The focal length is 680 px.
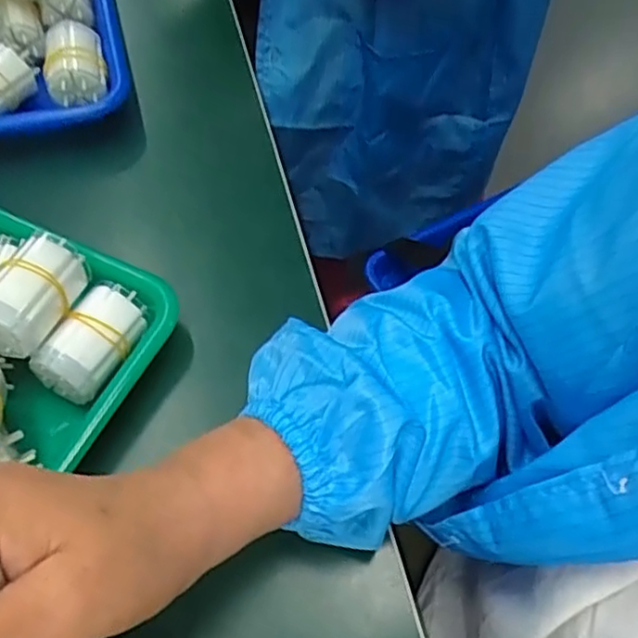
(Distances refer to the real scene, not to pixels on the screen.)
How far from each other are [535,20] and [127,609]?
0.750 m

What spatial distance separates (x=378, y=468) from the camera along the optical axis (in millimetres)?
281

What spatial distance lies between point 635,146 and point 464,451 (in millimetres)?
154

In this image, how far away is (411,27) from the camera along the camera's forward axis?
0.733 m

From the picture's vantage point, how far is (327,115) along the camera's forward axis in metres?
0.814

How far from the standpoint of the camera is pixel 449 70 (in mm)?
788

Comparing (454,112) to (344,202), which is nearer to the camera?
(454,112)

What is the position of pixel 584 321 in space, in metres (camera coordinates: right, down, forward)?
(0.105, 0.001, 0.269)

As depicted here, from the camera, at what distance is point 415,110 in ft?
2.680

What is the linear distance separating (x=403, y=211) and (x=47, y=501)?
79.6 cm

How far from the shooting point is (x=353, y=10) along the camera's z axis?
0.739m

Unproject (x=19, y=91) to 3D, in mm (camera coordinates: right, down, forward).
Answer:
(-206, -156, 471)

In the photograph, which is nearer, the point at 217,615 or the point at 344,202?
the point at 217,615

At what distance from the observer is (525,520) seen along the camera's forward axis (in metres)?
0.270

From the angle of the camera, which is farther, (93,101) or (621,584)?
(93,101)

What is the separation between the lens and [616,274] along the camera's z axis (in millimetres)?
253

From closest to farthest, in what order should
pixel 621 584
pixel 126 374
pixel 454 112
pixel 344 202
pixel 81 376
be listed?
pixel 621 584, pixel 81 376, pixel 126 374, pixel 454 112, pixel 344 202

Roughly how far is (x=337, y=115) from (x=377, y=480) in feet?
2.023

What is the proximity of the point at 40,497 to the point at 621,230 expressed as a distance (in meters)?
0.225

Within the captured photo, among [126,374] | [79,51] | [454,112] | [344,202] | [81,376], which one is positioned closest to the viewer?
[81,376]

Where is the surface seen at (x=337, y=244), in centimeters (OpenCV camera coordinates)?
(2.6, -10.8, 99.3)

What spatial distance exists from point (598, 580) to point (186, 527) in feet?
0.498

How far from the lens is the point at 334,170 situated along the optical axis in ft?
2.885
